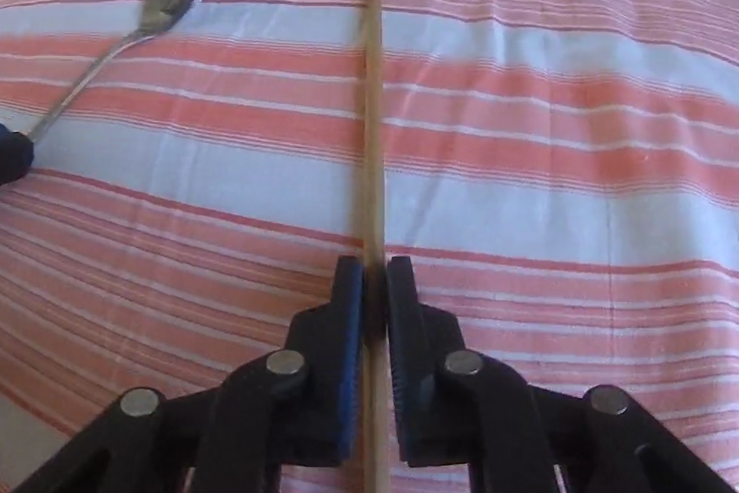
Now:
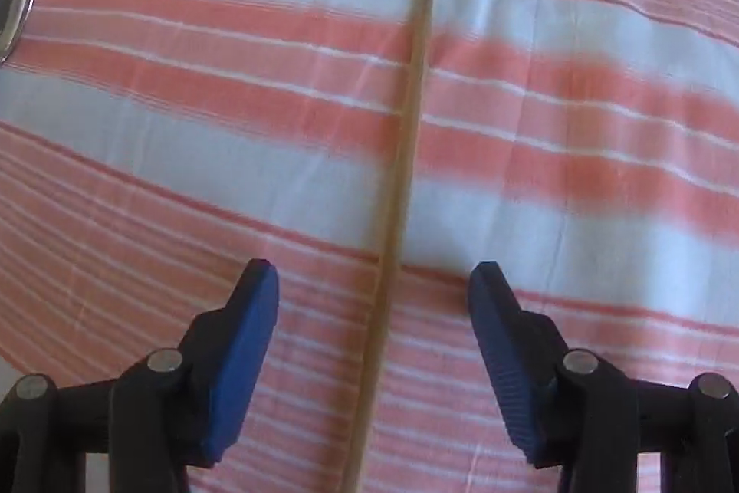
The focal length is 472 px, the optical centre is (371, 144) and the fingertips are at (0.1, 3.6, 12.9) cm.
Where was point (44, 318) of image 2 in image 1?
[79, 358]
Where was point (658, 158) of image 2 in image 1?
[673, 144]
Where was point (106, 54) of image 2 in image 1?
[141, 94]
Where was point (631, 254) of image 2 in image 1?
[670, 222]
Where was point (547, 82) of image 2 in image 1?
[567, 96]
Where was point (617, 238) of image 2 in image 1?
[655, 211]
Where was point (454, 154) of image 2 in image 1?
[502, 158]
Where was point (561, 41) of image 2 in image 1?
[571, 64]
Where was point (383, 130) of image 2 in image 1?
[434, 143]
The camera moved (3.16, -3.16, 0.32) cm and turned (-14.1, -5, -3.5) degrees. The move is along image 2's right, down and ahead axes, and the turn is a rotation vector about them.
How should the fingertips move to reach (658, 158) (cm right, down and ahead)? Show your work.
Same point in image 1: (673, 144)
Lens distortion: significant, but it mostly cancels in the depth
With the camera's turn undone = (673, 144) rotated by (14.1, 5, 3.5) degrees = (747, 43)
Parallax in y = 43 − 158 = -115 px
Pixels from centre = 43 − 144 = -101 px
Depth = (focal length × move down − pixels from centre × move ahead) / parallax = (472 × (-3.16) − (-101) × 0.32) / (-115) = (-1491.52 − (-32.32)) / (-115) = -1459.2 / (-115) = 12.7 cm
Right of the camera ≈ 8.9 cm
Down from the camera ≈ 0.4 cm
From the fingertips = (right, down, depth) − fingertips = (8.9, 0.4, 12.7) − (0.1, 3.6, 12.9) = (8.8, -3.2, -0.2) cm
Between the fingers? no
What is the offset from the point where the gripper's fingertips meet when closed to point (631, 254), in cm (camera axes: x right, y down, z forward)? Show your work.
Same point in image 1: (670, 222)
Lens distortion: significant, but it mostly cancels in the depth
With the camera's turn undone = (670, 222) rotated by (14.1, 5, 3.5) degrees = (724, 126)
Parallax in y = 126 − 254 = -128 px
Pixels from centre = 126 − 144 = -18 px
Depth = (focal length × move down − pixels from centre × move ahead) / parallax = (472 × (-3.16) − (-18) × 0.32) / (-128) = (-1491.52 − (-5.76)) / (-128) = -1485.76 / (-128) = 11.6 cm
Right of the camera ≈ 7.3 cm
Down from the camera ≈ 3.1 cm
From the fingertips = (right, down, depth) − fingertips = (7.3, 3.1, 11.6) − (0.1, 3.6, 12.9) = (7.2, -0.5, -1.3) cm
Between the fingers? no
